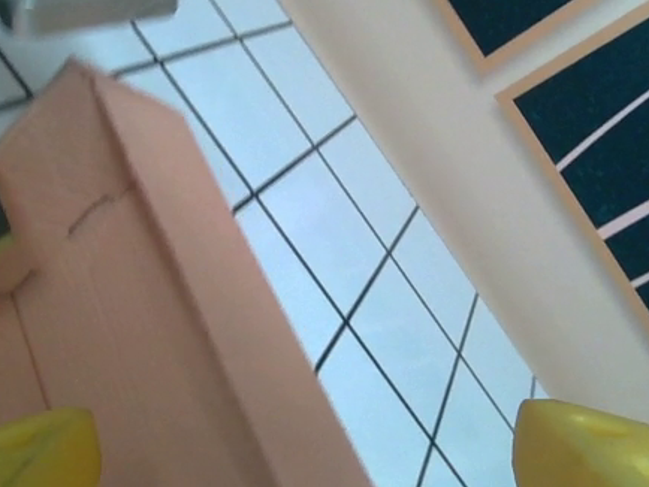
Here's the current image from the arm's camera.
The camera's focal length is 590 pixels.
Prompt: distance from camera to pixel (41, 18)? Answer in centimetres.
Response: 12.4 cm

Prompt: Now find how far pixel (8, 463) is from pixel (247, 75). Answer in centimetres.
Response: 37.8 cm

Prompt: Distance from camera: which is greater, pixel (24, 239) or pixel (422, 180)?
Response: Pixel (422, 180)

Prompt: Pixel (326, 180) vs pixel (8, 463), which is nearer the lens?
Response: Pixel (8, 463)

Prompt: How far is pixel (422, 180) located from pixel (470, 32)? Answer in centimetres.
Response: 13.8 cm

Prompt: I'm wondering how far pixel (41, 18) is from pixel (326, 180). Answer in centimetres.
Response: 32.3 cm

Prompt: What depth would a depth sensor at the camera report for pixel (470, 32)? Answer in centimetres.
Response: 50.1 cm

